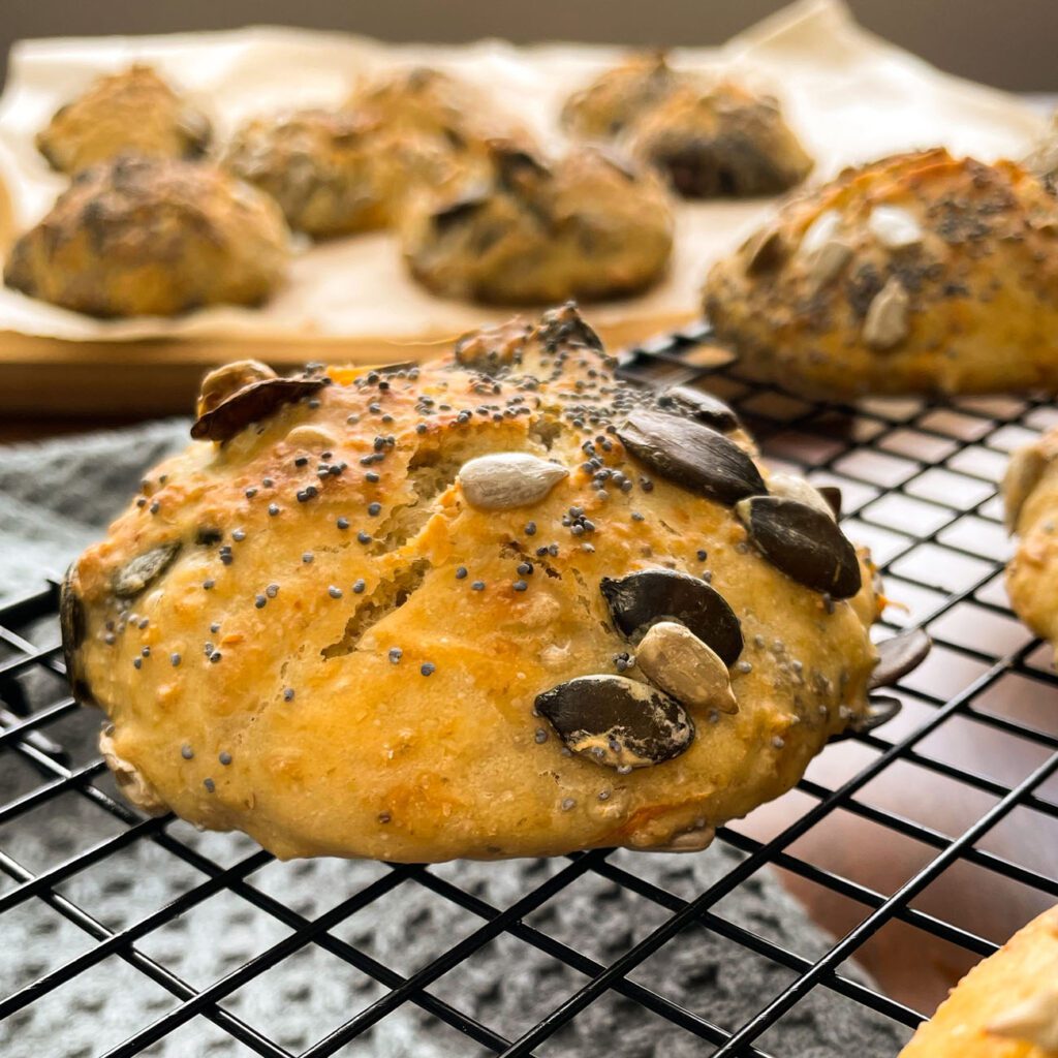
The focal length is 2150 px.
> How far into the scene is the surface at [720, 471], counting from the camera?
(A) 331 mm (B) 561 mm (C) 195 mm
(C) 195 mm
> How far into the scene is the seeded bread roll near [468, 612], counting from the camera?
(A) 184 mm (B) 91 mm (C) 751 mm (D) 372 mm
(A) 184 mm
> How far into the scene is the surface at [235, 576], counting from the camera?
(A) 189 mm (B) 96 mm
(A) 189 mm
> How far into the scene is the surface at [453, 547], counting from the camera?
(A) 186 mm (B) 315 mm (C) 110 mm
(A) 186 mm
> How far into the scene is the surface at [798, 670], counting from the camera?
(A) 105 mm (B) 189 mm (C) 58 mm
(B) 189 mm
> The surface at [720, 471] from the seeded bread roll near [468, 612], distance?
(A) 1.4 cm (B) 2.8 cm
(B) 2.8 cm
